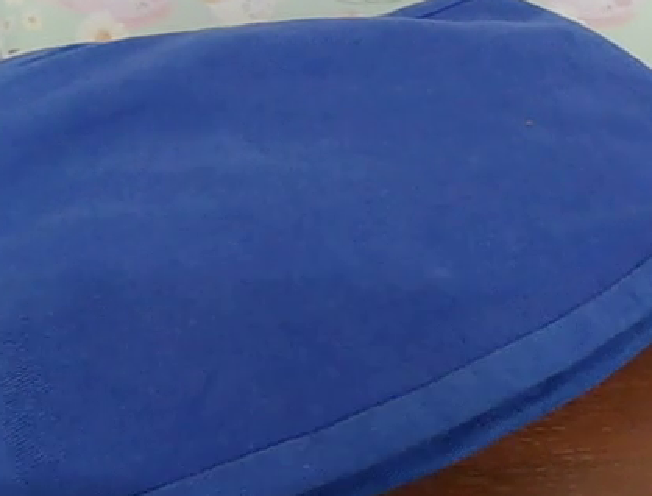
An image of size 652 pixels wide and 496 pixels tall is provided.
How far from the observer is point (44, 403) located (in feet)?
0.566

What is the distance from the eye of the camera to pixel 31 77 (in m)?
0.276

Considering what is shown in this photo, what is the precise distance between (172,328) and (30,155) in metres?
0.114

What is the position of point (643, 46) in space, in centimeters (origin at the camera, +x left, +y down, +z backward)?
(-22.6, -14.4, -41.0)

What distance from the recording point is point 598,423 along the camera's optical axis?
0.718ft

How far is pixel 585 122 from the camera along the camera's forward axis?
26.1cm

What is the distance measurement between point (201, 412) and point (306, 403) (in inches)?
1.13

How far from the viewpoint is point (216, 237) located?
21.7 cm

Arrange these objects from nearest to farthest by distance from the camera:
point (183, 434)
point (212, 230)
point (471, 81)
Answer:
point (183, 434)
point (212, 230)
point (471, 81)

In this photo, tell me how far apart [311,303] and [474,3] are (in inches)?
9.33

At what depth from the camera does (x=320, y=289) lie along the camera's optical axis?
0.671 feet

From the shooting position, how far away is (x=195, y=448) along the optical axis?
165 mm

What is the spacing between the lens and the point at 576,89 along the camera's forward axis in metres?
0.276

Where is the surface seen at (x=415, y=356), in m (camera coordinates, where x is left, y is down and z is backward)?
(-0.026, 0.031, -0.189)

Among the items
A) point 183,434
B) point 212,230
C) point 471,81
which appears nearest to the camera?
point 183,434

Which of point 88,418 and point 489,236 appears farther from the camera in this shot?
point 489,236

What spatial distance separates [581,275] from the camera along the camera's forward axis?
0.209m

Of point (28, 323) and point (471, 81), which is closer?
point (28, 323)

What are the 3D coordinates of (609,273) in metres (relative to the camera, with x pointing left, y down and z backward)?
(-0.096, 0.008, -0.208)

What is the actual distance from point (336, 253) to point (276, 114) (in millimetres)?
80

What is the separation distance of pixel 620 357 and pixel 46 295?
195 mm

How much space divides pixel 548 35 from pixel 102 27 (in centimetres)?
30.7

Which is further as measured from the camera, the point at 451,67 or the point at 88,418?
the point at 451,67
